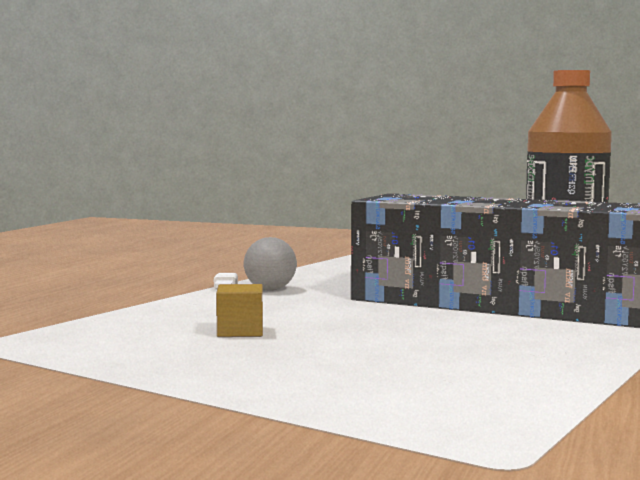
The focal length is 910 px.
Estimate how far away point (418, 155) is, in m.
4.07
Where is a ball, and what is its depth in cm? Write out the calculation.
Position in the image: (270, 263)
Edge pixels: (244, 263), (296, 263)
Size in the image = 296 − 244 = 52 px
True size ≈ 3.8 cm
Distance from the camera = focal length × true size / size in the image = 910 × 3.8 / 52 = 66.5 cm
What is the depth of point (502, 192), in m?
4.08
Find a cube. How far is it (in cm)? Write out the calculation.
Position in the image: (239, 310)
Edge pixels: (239, 284), (239, 336)
Size in the image = 336 − 284 = 52 px
True size ≈ 3.1 cm
Distance from the camera = focal length × true size / size in the image = 910 × 3.1 / 52 = 54.2 cm
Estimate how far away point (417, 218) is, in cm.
61.7
